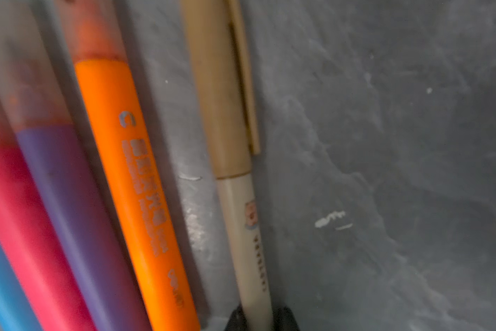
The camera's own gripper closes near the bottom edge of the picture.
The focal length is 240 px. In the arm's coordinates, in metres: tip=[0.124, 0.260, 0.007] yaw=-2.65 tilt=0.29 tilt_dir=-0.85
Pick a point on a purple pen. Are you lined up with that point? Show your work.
Purple pen: at (82, 219)
Going straight down, the gripper lands at: (258, 319)
Offset right in the picture ~ -0.057 m
Offset up in the picture ~ 0.043 m
Picture right, in the arm's axes = (cos(yaw), sin(yaw)) = (cos(-2.65), sin(-2.65)) = (-0.882, -0.472)
Picture up, in the arm's axes = (-sin(yaw), cos(yaw)) = (0.472, -0.882)
Move = offset right * picture right + offset up * picture up = -0.057 * (-0.882, -0.472) + 0.043 * (0.472, -0.882) = (0.071, -0.011) m
New position = tip + move = (0.124, 0.260) + (0.071, -0.011) = (0.195, 0.249) m
Distance to move = sqrt(0.071**2 + (-0.011)**2) = 0.072 m
Lined up (within 0.02 m)? 0.072 >= 0.02, so no
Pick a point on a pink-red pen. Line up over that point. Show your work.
Pink-red pen: at (28, 237)
Going straight down, the gripper lands at: (258, 319)
Offset right in the picture ~ -0.075 m
Offset up in the picture ~ 0.037 m
Picture right, in the arm's axes = (cos(yaw), sin(yaw)) = (cos(-2.65), sin(-2.65)) = (-0.882, -0.472)
Picture up, in the arm's axes = (-sin(yaw), cos(yaw)) = (0.472, -0.882)
Move = offset right * picture right + offset up * picture up = -0.075 * (-0.882, -0.472) + 0.037 * (0.472, -0.882) = (0.084, 0.003) m
New position = tip + move = (0.124, 0.260) + (0.084, 0.003) = (0.208, 0.263) m
Distance to move = sqrt(0.084**2 + 0.003**2) = 0.084 m
Lined up before the move (within 0.02 m)? 0.084 >= 0.02, so no
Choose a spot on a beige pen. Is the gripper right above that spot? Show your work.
Beige pen: at (245, 237)
Going straight down, the gripper lands at: (258, 319)
Offset right in the picture ~ -0.003 m
Offset up in the picture ~ 0.037 m
Picture right, in the arm's axes = (cos(yaw), sin(yaw)) = (cos(-2.65), sin(-2.65)) = (-0.882, -0.472)
Picture up, in the arm's axes = (-sin(yaw), cos(yaw)) = (0.472, -0.882)
Move = offset right * picture right + offset up * picture up = -0.003 * (-0.882, -0.472) + 0.037 * (0.472, -0.882) = (0.020, -0.031) m
New position = tip + move = (0.124, 0.260) + (0.020, -0.031) = (0.144, 0.229) m
Distance to move = sqrt(0.020**2 + (-0.031)**2) = 0.037 m
Lined up (within 0.02 m)? 0.037 >= 0.02, so no
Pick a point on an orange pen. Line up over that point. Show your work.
Orange pen: at (133, 201)
Going straight down, the gripper lands at: (258, 319)
Offset right in the picture ~ -0.038 m
Offset up in the picture ~ 0.049 m
Picture right, in the arm's axes = (cos(yaw), sin(yaw)) = (cos(-2.65), sin(-2.65)) = (-0.882, -0.472)
Picture up, in the arm's axes = (-sin(yaw), cos(yaw)) = (0.472, -0.882)
Move = offset right * picture right + offset up * picture up = -0.038 * (-0.882, -0.472) + 0.049 * (0.472, -0.882) = (0.057, -0.025) m
New position = tip + move = (0.124, 0.260) + (0.057, -0.025) = (0.181, 0.235) m
Distance to move = sqrt(0.057**2 + (-0.025)**2) = 0.062 m
Lined up before the move (within 0.02 m)? 0.062 >= 0.02, so no
